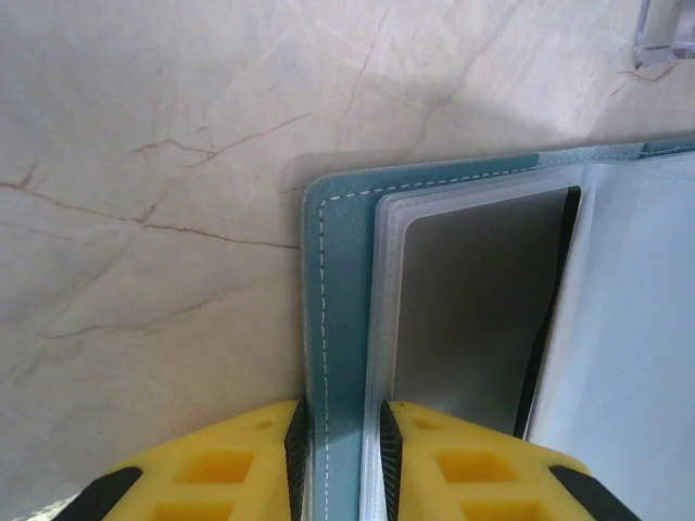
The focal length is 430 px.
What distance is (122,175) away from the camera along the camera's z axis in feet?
0.193

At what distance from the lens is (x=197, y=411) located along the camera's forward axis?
80 millimetres

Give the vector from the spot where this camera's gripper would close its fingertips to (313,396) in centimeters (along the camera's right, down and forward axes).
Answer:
(-0.6, -0.8, -0.8)

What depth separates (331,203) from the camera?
0.073 m

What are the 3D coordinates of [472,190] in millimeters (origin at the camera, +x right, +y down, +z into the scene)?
(27, -14, 86)

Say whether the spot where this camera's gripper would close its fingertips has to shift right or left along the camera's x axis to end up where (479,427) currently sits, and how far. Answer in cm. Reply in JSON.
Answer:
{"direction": "right", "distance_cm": 2.3}

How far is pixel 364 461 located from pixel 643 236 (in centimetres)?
11.3

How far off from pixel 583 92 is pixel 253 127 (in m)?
0.083

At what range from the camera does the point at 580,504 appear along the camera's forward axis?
0.174 ft

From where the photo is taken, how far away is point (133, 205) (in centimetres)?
6.1

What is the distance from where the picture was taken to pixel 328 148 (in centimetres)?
7.3

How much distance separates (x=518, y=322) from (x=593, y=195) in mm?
40

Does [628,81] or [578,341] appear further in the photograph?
[578,341]

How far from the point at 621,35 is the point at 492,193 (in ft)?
0.179

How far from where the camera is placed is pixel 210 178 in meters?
0.065

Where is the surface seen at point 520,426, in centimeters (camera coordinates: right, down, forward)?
(5.5, 5.0, 12.9)

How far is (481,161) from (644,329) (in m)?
0.118

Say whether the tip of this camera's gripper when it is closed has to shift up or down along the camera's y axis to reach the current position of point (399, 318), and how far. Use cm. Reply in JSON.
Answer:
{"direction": "up", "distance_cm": 2.4}

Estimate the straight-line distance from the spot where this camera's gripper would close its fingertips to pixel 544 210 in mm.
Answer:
68

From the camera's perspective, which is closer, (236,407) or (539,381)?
(236,407)

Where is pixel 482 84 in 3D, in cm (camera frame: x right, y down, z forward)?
(2.8, -3.6, 8.5)

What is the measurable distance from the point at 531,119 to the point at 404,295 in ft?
0.166

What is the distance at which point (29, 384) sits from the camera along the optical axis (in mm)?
63

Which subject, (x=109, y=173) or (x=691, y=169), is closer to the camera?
(x=109, y=173)

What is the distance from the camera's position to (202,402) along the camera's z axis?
3.12 inches

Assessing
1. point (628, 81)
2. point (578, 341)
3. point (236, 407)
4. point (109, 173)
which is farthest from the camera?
point (578, 341)

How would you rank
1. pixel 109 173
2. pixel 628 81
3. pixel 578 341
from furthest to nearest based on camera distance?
pixel 578 341 > pixel 628 81 > pixel 109 173
